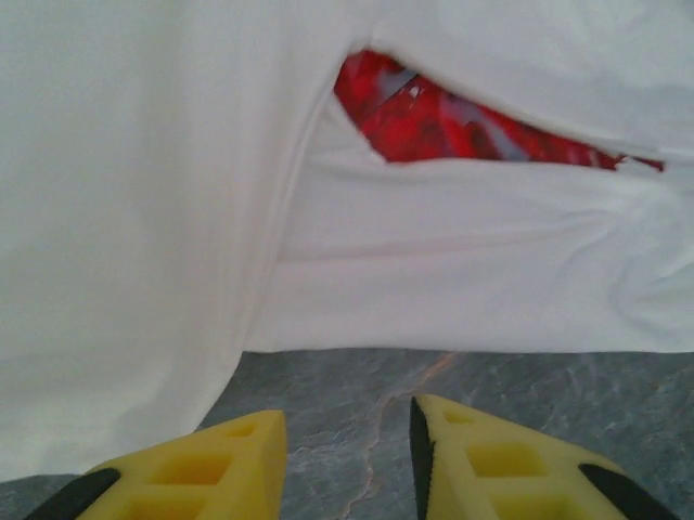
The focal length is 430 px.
The point at 605,41 vs the point at 112,365: is the first one farther from the camera? (Y/N)
Y
The point at 541,73 vs the point at 243,265: is the first one farther from the camera? (Y/N)
Y
Calculate the distance from the point at 158,98 to the point at 605,41.
about 9.9 inches
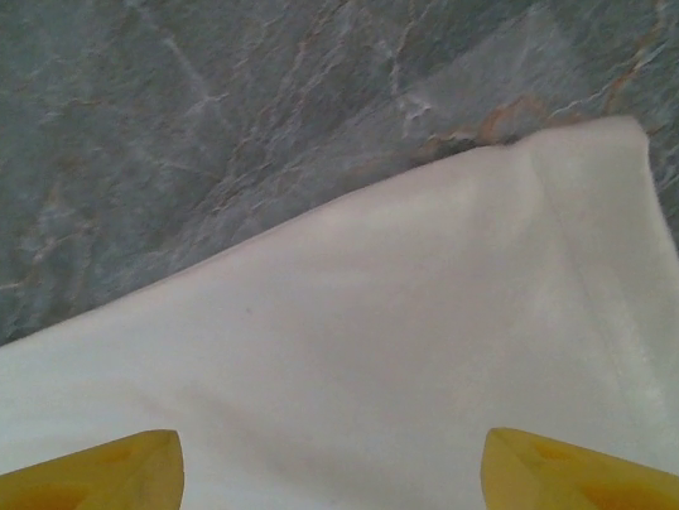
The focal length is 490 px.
The point at 306,331 vs the point at 11,468: is the first one farther from the camera? (Y/N)
N
Calculate the distance from the point at 542,404 to the point at 458,253.
about 1.8 inches
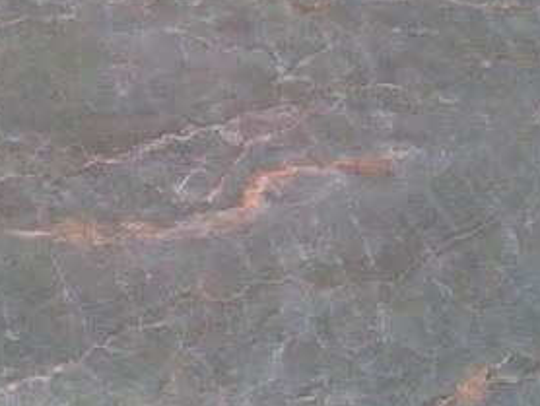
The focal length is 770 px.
The point at 535,41 vs the point at 247,224: is the first one farther from the camera? (Y/N)
Y
Calculate the distance from the point at 158,315 to the point at 535,41.
about 11.0 inches
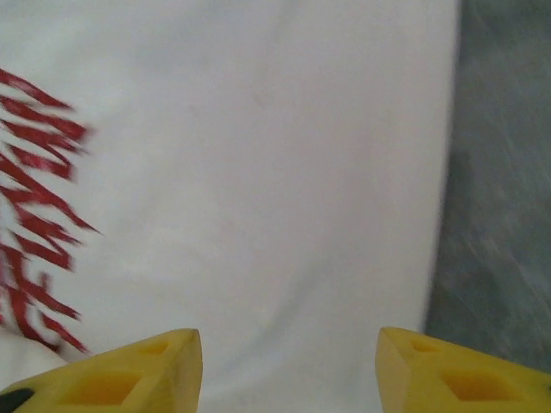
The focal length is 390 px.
The point at 523,120 vs the point at 154,354: is the first one farther from the camera? (Y/N)
Y
Calculate the distance from the point at 491,200 to the point at 154,354.
about 4.9 inches
